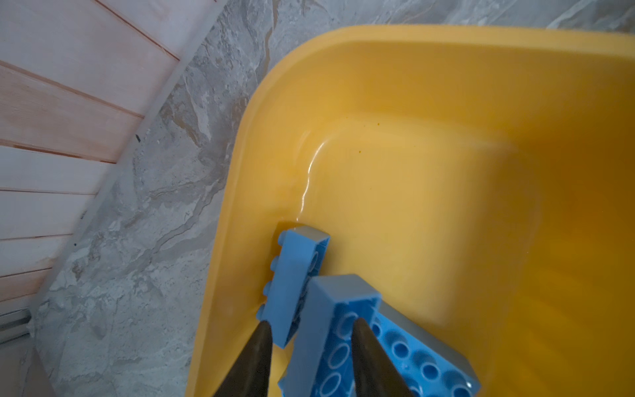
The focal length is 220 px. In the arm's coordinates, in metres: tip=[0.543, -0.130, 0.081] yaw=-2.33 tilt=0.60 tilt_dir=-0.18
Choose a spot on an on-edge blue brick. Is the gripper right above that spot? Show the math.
On-edge blue brick: at (342, 298)
Where the gripper would land: (315, 323)
Error right in the image ≈ 0.012 m
Error up in the image ≈ 0.012 m
Image right, in the arm's axes = (cos(yaw), sin(yaw)) = (cos(-2.33), sin(-2.33)) = (-0.688, -0.725)
Image up, in the arm's axes = (-sin(yaw), cos(yaw)) = (0.725, -0.688)
Move = error right × image right + error up × image up = 0.012 × (-0.688, -0.725) + 0.012 × (0.725, -0.688) = (0.000, -0.017) m
Goal = tip + move = (0.543, -0.130) + (0.000, -0.017) = (0.543, -0.147) m
Length of the move = √(0.000² + (-0.017)²) = 0.017 m
Lined up (within 0.02 m)? 0.017 < 0.02, so yes
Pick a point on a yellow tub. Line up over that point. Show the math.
Yellow tub: at (446, 144)
Where the gripper would land: (315, 323)
Error right in the image ≈ 0.064 m
Error up in the image ≈ 0.084 m
Image right, in the arm's axes = (cos(yaw), sin(yaw)) = (cos(-2.33), sin(-2.33)) = (-0.688, -0.725)
Image up, in the arm's axes = (-sin(yaw), cos(yaw)) = (0.725, -0.688)
Move = error right × image right + error up × image up = 0.064 × (-0.688, -0.725) + 0.084 × (0.725, -0.688) = (0.017, -0.104) m
Goal = tip + move = (0.543, -0.130) + (0.017, -0.104) = (0.560, -0.234) m
Length of the move = √(0.017² + (-0.104)²) = 0.105 m
Lined up before the move (within 0.02 m)? 0.105 ≥ 0.02, so no
